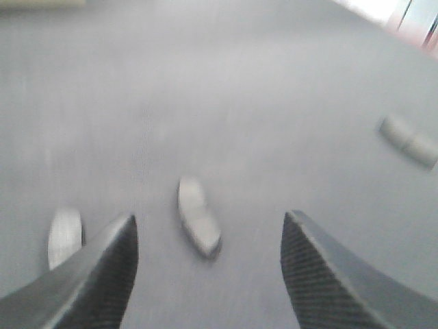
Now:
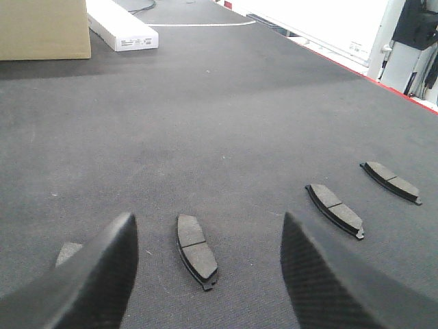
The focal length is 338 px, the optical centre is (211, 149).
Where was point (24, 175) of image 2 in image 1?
[15, 133]
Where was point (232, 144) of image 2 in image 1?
[238, 101]
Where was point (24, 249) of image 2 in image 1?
[16, 213]
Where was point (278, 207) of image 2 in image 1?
[285, 172]
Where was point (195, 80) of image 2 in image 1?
[199, 27]
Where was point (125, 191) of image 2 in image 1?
[123, 151]
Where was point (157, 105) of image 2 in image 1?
[158, 55]
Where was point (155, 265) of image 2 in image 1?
[156, 232]
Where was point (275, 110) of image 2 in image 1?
[286, 61]
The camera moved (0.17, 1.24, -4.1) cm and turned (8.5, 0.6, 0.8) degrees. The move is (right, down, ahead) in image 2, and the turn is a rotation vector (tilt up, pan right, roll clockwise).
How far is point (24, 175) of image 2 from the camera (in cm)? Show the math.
Same point in image 1: (15, 133)
Lens distortion: small
Without the rotation = (15, 133) rotated by (-8.5, -0.6, -0.8) degrees = (9, 186)
Shift in x = 9 - 24 = -15 px
Pixels from centre = 9 - 211 = -202 px
Depth = (focal length · move right - pixels from centre · move ahead) / shift = (338 · 0.17 - (-202) · (-4.1)) / (-15) = (57.46 - 828.2) / (-15) = -770.74 / (-15) = 51.4 cm
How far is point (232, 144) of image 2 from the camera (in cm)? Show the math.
Same point in image 1: (238, 101)
Lens distortion: small
Without the rotation = (238, 101) rotated by (-8.5, -0.6, -0.8) degrees = (234, 151)
Shift in y = 151 - 144 = 7 px, too small to triangulate
Depth by eye ≈ 64.4 cm
